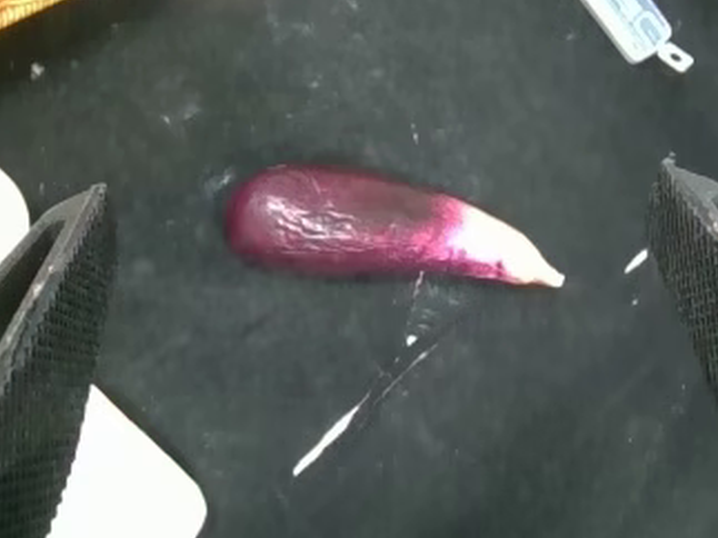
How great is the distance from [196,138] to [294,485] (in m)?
0.15

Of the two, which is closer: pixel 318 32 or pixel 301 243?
pixel 301 243

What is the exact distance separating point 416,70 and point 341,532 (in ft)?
0.74

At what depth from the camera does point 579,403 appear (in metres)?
0.37

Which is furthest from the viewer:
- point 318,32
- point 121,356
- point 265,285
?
point 318,32

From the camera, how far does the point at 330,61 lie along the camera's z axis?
1.142 feet

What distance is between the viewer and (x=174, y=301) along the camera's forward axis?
0.961 feet

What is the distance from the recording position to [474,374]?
1.133 ft

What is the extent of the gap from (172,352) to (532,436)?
17.5 cm

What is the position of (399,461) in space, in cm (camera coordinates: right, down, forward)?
(1.7, 8.3, 32.0)

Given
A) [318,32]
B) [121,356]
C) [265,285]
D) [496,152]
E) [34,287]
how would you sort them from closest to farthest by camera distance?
1. [34,287]
2. [121,356]
3. [265,285]
4. [318,32]
5. [496,152]

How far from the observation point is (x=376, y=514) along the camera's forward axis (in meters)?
0.31

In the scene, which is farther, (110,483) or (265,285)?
(265,285)

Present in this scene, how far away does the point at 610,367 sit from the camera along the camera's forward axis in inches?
14.91

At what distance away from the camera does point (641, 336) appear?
0.39 m

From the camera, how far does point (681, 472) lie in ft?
1.26

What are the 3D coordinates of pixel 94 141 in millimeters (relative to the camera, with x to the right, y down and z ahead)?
(-111, -53, 292)

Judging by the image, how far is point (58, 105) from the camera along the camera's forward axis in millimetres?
289

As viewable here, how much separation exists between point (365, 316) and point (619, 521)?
0.16m

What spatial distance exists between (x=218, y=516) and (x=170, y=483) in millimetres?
30

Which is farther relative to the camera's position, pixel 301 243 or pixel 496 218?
pixel 496 218

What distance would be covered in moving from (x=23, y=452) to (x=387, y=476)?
0.817ft

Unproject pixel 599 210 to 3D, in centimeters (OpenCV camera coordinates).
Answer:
(13.1, -3.3, 40.0)
